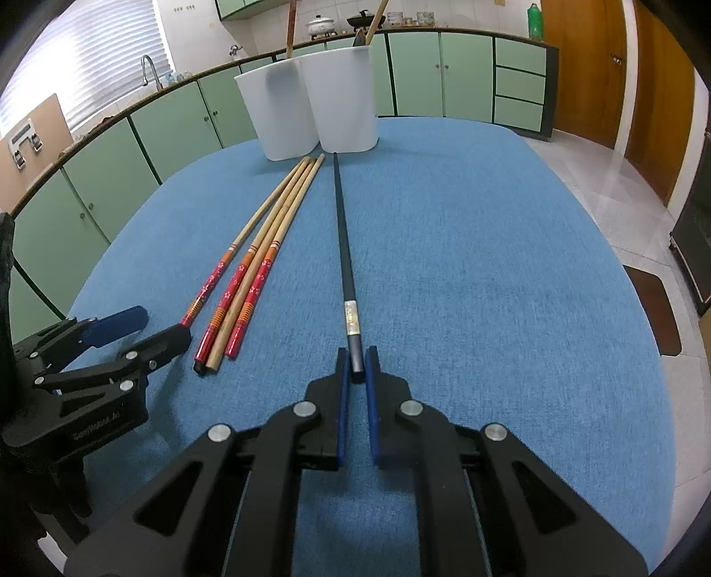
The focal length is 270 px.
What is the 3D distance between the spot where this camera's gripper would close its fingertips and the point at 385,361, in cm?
1.4

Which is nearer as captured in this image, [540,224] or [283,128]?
[540,224]

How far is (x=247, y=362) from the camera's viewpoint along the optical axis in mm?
135

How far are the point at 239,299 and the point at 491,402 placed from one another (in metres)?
0.148

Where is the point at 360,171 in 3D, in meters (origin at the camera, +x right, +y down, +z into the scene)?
(0.004, -0.115, 0.246)

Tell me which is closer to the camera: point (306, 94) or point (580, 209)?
point (580, 209)

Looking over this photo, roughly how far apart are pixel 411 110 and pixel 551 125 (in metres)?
1.073

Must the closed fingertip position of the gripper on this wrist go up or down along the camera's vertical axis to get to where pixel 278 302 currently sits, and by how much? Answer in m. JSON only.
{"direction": "up", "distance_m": 0.029}

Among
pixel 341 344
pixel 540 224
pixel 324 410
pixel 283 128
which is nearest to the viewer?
pixel 324 410

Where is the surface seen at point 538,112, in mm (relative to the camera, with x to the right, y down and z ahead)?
(1280, -1248, 1272)

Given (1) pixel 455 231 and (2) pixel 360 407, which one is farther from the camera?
(1) pixel 455 231

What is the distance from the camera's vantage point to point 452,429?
0.064m

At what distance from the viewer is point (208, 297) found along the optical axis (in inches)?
6.70

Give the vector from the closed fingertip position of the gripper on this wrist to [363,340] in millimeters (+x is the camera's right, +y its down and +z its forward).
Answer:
(2, -12, 5)

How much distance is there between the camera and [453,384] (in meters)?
0.112

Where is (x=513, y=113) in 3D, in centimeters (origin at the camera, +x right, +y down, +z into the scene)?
(110.6, -124.6, 137.9)

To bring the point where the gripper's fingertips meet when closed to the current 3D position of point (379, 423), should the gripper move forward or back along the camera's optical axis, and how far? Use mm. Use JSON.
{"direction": "back", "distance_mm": 57}

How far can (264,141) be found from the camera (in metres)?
0.281

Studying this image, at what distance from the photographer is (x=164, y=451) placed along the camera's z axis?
0.337ft

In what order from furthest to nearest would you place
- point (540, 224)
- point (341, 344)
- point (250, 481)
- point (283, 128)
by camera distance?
point (283, 128) → point (540, 224) → point (341, 344) → point (250, 481)

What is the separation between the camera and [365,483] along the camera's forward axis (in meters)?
0.091

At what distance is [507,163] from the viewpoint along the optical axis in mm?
232

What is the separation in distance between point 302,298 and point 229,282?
53mm

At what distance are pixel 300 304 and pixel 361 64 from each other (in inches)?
9.26

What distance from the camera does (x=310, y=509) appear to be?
0.279ft

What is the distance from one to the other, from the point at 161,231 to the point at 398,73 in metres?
1.972

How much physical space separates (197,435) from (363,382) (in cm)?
9.3
